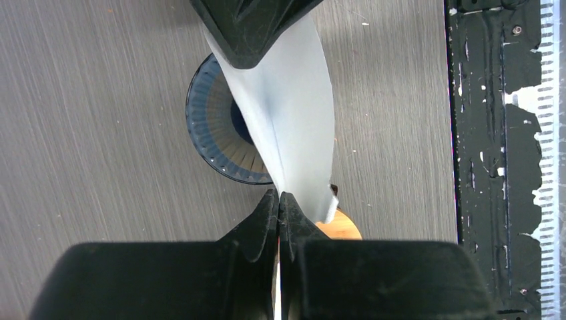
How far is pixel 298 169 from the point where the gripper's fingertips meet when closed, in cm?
2.0

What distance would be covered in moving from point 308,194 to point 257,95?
0.200 ft

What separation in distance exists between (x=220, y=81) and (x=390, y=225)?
0.312 metres

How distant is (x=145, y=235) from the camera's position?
41.4cm

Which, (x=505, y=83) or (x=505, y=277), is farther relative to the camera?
(x=505, y=277)

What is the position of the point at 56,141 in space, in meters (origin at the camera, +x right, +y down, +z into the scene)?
(-0.313, -0.029, 0.394)

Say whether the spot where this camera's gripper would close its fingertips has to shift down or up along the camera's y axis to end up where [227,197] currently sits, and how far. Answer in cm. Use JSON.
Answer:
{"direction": "down", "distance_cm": 3.1}

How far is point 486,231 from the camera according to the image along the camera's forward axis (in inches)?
15.52

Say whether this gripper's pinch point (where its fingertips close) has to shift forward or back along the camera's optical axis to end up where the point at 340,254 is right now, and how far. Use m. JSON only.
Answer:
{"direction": "back", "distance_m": 0.116}

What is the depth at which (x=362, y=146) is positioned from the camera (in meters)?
0.382

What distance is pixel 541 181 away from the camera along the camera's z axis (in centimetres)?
37.8

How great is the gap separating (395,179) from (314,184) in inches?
10.38

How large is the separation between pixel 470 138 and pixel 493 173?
5.9 cm

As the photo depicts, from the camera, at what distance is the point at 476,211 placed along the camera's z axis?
0.391 m

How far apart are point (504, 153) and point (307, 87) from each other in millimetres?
357

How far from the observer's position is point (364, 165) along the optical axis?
38.6cm

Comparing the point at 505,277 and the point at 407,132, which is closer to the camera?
the point at 407,132

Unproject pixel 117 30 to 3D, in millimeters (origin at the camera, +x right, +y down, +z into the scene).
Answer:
(-212, -169, 367)

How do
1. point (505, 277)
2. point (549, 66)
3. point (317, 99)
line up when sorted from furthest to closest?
point (505, 277), point (549, 66), point (317, 99)

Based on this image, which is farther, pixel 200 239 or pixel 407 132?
pixel 200 239

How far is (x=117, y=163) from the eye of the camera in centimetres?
39.7

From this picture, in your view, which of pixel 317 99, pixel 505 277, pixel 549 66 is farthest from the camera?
pixel 505 277

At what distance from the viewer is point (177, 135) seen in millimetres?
388

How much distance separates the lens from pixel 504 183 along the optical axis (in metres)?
0.383

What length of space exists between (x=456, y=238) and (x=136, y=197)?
1.482ft

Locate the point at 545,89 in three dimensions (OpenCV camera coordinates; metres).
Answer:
(0.331, -0.091, 0.359)

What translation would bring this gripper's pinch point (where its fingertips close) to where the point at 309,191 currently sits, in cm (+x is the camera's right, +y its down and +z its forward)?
(1.7, -0.1, 1.1)
